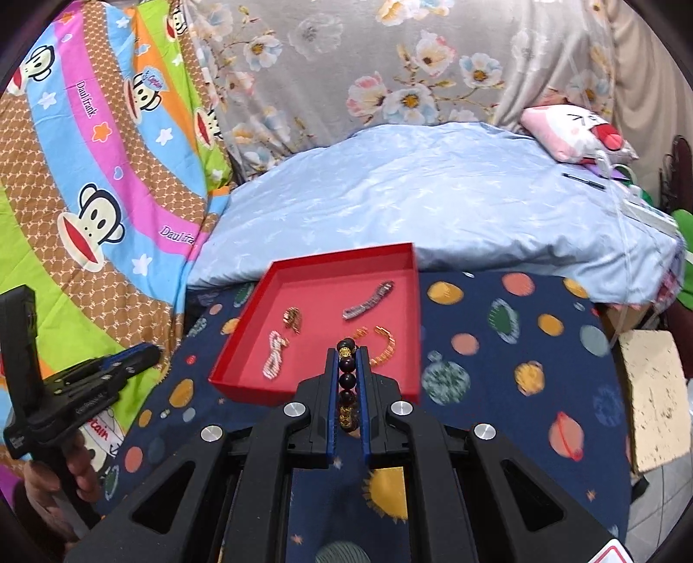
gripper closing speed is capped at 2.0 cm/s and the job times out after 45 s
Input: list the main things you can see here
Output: tray, bracelets, grippers, bedding, pillow, curtain, pen
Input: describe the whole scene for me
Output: a black gripper is holding a dark beaded bracelet over a shallow red tray with a few more pieces of jewelry in it. the tray sits on dark blue planet-print fabric, with light blue bedding and a floral curtain behind it. a hand on the left is holding another black gripper in front of a colorful monkey-print cloth.
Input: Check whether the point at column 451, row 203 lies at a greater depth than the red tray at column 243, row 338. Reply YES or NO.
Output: YES
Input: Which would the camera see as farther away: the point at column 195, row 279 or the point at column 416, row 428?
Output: point at column 195, row 279
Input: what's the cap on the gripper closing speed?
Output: the gripper closing speed is capped at 2.0 cm/s.
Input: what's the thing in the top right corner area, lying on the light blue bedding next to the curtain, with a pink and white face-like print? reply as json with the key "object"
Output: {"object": "pillow"}
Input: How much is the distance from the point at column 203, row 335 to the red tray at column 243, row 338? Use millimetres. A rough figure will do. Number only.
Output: 138
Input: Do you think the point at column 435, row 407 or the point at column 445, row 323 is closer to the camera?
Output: point at column 435, row 407
